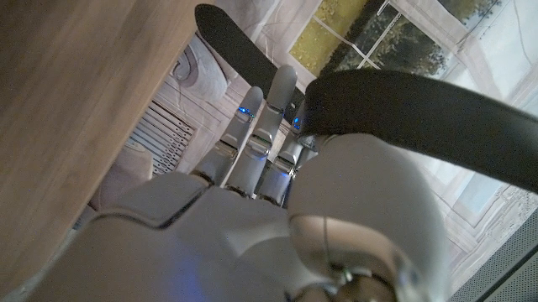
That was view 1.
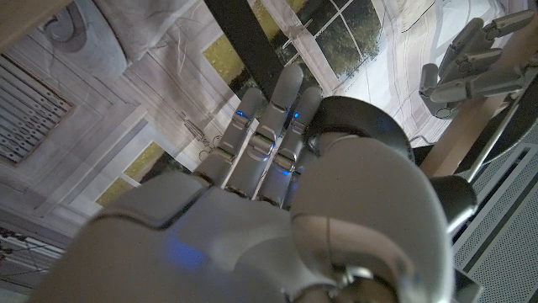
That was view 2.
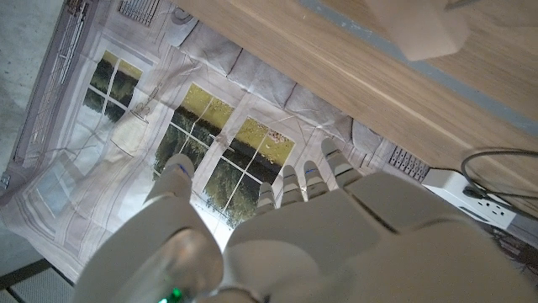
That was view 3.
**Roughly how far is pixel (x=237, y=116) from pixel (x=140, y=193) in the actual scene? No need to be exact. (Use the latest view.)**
33 cm.

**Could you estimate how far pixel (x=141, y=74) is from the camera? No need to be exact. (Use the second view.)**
36 cm.

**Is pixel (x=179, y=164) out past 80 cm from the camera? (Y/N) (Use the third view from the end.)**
N.

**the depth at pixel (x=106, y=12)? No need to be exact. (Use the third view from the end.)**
19 cm.

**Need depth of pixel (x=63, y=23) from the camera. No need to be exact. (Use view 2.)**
30 cm.

